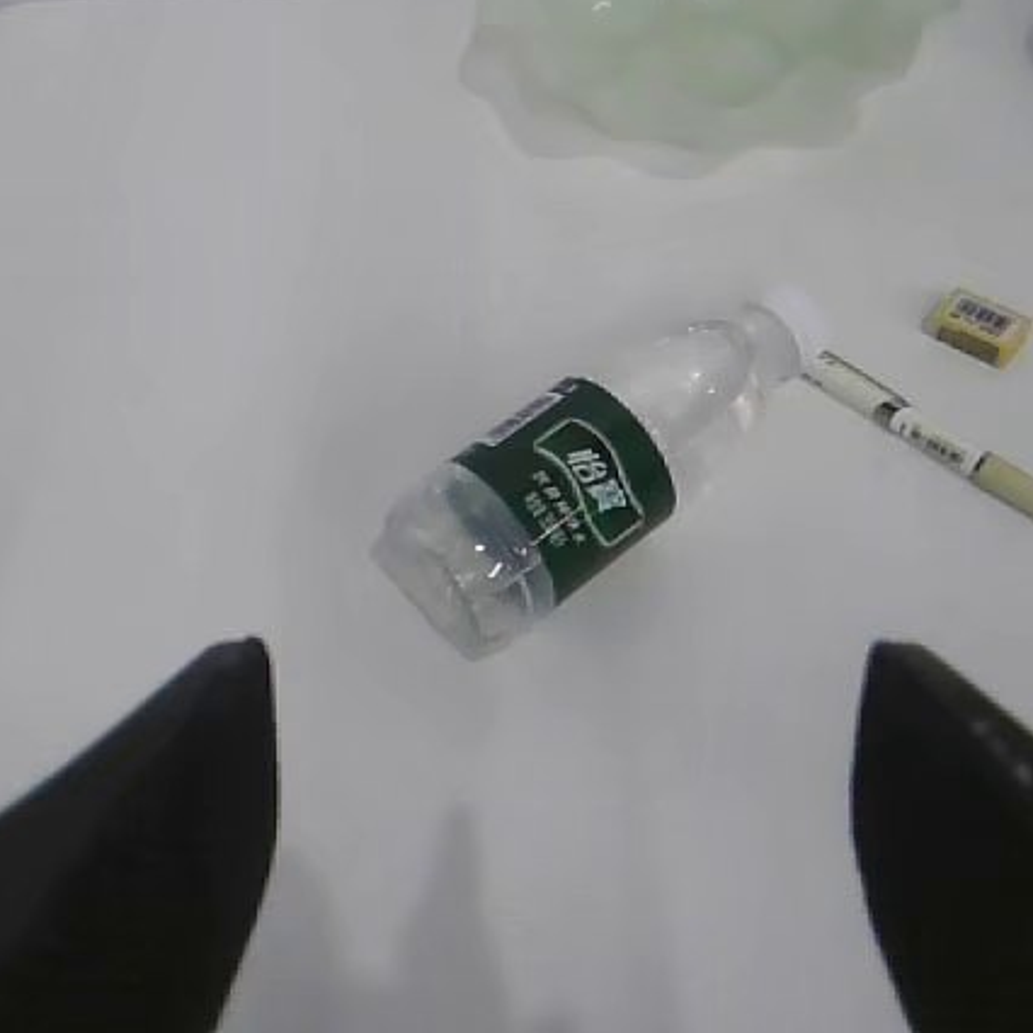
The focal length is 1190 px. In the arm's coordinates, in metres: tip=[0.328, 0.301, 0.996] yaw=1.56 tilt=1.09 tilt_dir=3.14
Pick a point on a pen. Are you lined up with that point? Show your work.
Pen: pixel (854, 389)
Going straight down, the gripper lands: below the image
Offset right in the image ≈ 0.113 m
Offset up in the image ≈ 0.250 m
Image right, in the arm's axes = (cos(yaw), sin(yaw)) = (cos(1.56), sin(1.56)) = (0.011, 1.000)
Image up, in the arm's axes = (-sin(yaw), cos(yaw)) = (-1.000, 0.011)
Move = offset right * image right + offset up * image up = 0.113 * (0.011, 1.000) + 0.250 * (-1.000, 0.011) = (-0.249, 0.116) m
Goal = tip + move = (0.328, 0.301) + (-0.249, 0.116) = (0.079, 0.417) m
Distance to move = sqrt((-0.249)^2 + 0.116^2) = 0.275 m
Lined up (within 0.02 m)? 0.275 >= 0.02, so no
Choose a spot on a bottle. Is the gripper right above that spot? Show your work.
Bottle: pixel (568, 486)
Going straight down, the gripper lands: below the image
Offset right in the image ≈ 0.004 m
Offset up in the image ≈ 0.171 m
Image right, in the arm's axes = (cos(yaw), sin(yaw)) = (cos(1.56), sin(1.56)) = (0.011, 1.000)
Image up, in the arm's axes = (-sin(yaw), cos(yaw)) = (-1.000, 0.011)
Move = offset right * image right + offset up * image up = 0.004 * (0.011, 1.000) + 0.171 * (-1.000, 0.011) = (-0.171, 0.006) m
Goal = tip + move = (0.328, 0.301) + (-0.171, 0.006) = (0.157, 0.307) m
Distance to move = sqrt((-0.171)^2 + 0.006^2) = 0.171 m
Lined up (within 0.02 m)? 0.171 >= 0.02, so no
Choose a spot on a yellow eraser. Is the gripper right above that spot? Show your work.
Yellow eraser: pixel (966, 318)
Going straight down, the gripper lands: below the image
Offset right in the image ≈ 0.160 m
Offset up in the image ≈ 0.280 m
Image right, in the arm's axes = (cos(yaw), sin(yaw)) = (cos(1.56), sin(1.56)) = (0.011, 1.000)
Image up, in the arm's axes = (-sin(yaw), cos(yaw)) = (-1.000, 0.011)
Move = offset right * image right + offset up * image up = 0.160 * (0.011, 1.000) + 0.280 * (-1.000, 0.011) = (-0.278, 0.163) m
Goal = tip + move = (0.328, 0.301) + (-0.278, 0.163) = (0.050, 0.464) m
Distance to move = sqrt((-0.278)^2 + 0.163^2) = 0.322 m
Lined up (within 0.02 m)? 0.322 >= 0.02, so no
